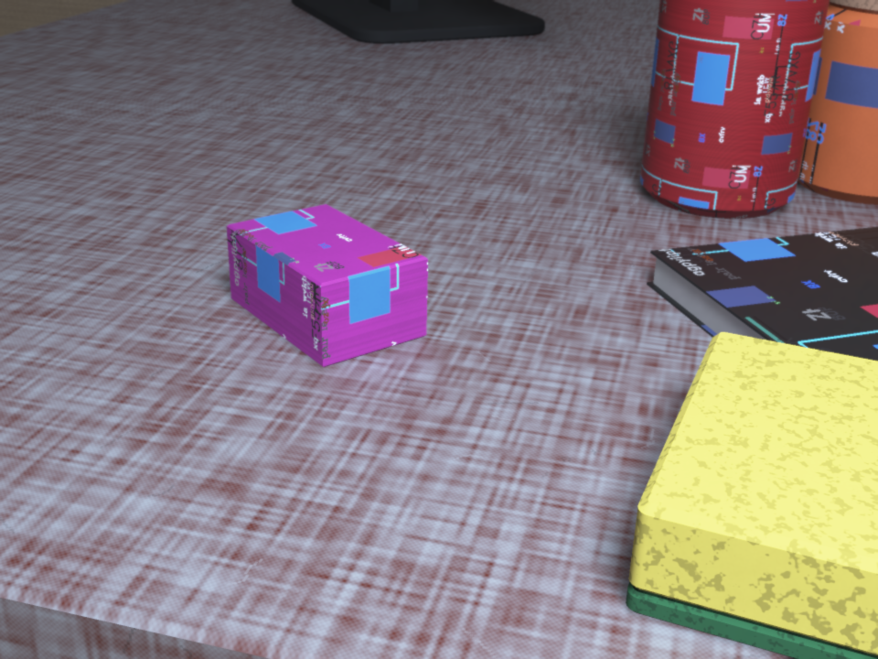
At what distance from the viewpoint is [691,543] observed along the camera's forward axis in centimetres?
23.1

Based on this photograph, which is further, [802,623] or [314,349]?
[314,349]

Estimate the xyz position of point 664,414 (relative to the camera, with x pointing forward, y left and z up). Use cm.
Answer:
(32.8, -6.9, -2.6)

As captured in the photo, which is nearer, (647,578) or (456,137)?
(647,578)

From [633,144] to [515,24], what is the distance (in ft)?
1.03

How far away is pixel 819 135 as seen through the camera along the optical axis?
51.0cm

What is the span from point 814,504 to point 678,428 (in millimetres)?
39

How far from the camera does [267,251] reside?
0.36 metres

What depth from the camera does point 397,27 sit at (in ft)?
2.78

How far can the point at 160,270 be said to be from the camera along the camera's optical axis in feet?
1.37

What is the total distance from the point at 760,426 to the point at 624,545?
0.04 m

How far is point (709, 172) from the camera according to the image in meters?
0.48

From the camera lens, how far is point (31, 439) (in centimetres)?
30.6

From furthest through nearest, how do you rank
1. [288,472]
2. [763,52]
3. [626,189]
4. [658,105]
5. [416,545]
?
[626,189] → [658,105] → [763,52] → [288,472] → [416,545]

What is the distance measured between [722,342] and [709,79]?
0.19 metres

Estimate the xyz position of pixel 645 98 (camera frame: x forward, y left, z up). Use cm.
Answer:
(69.4, -13.4, 15.0)

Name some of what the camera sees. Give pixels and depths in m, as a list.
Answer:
- box (328,283): 0.337 m

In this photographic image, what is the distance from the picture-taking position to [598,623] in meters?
0.24
